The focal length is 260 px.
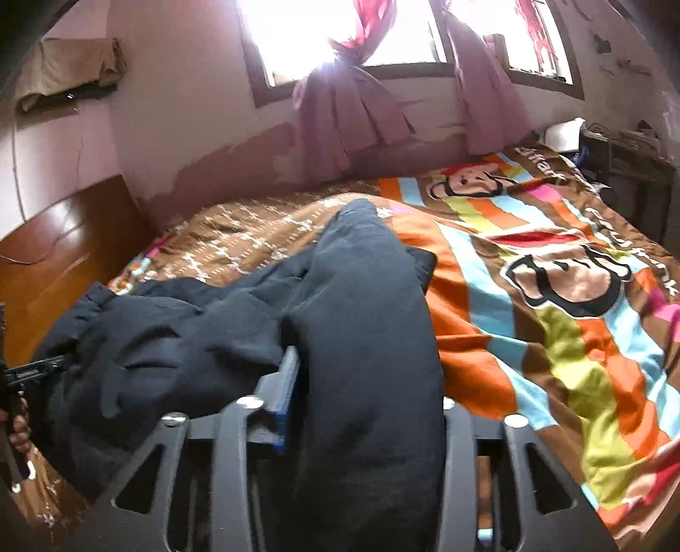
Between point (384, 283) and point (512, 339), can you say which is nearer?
point (384, 283)

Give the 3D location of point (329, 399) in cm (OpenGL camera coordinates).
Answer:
(-0.5, -4.3, -9.0)

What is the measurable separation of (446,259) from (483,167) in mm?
807

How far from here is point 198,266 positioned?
0.51 m

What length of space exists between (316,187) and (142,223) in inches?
45.38

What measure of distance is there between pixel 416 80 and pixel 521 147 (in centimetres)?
56.4

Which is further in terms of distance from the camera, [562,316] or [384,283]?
[562,316]

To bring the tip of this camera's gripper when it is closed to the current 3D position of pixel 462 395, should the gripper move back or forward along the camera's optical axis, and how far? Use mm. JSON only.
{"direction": "forward", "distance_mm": 67}

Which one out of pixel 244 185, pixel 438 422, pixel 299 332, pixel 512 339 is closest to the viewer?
pixel 438 422

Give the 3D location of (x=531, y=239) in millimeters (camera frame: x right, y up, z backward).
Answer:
(420, 100, -468)

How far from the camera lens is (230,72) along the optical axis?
87.5 centimetres

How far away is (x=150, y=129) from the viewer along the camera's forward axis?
0.96 meters

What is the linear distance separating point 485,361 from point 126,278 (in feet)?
3.27

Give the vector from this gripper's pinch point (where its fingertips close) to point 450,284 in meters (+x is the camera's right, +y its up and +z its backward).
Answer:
(0.133, 0.036, -0.179)

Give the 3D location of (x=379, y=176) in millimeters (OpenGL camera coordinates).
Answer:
(157, 475, -1069)

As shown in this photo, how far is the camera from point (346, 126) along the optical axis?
95.5cm

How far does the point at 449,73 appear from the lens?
82.8 centimetres

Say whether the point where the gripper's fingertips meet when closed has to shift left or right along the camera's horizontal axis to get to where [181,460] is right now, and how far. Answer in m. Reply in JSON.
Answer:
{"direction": "left", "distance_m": 0.046}

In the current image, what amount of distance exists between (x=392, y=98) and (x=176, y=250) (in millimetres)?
1035

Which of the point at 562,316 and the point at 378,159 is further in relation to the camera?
the point at 378,159

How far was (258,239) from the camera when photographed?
1.666 feet

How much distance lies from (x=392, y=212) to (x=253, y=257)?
0.27 metres

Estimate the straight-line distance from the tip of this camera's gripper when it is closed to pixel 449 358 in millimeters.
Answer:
138

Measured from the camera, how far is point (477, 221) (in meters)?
0.60

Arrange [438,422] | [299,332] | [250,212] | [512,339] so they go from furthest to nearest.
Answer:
[250,212]
[512,339]
[299,332]
[438,422]

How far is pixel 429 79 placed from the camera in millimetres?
860

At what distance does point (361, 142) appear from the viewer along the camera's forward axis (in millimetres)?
982
